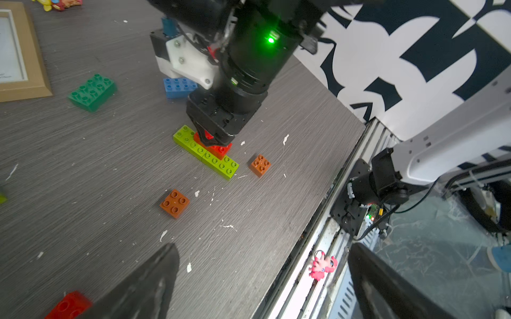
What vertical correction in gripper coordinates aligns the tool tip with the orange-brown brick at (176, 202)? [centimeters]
down: 10.4 centimeters
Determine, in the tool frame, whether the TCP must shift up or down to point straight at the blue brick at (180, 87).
up
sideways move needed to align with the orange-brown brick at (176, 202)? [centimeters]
left: 13.2 centimeters
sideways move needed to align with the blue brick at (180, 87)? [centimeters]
left: 16.6 centimeters
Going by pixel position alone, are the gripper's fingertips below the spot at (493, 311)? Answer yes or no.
no
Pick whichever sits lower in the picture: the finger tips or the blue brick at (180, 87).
the finger tips
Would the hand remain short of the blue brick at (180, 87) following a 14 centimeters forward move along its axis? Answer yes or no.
yes
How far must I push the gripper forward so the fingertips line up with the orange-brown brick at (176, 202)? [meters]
roughly 0.157 meters
